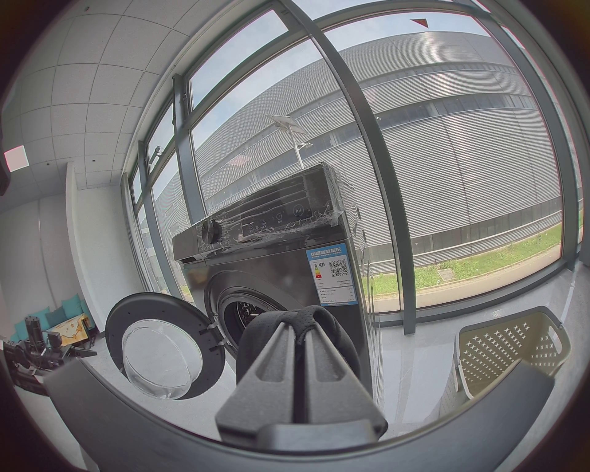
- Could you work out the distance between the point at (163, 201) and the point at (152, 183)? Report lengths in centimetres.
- Roughly 53.1 cm
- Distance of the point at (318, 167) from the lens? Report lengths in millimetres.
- Roughly 231 mm
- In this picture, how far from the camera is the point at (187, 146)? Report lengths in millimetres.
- Roughly 1285 mm
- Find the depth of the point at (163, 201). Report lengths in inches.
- Roughly 71.8 in
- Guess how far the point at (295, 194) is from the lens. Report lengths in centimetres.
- Roughly 24.8 cm
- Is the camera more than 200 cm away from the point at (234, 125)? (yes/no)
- No
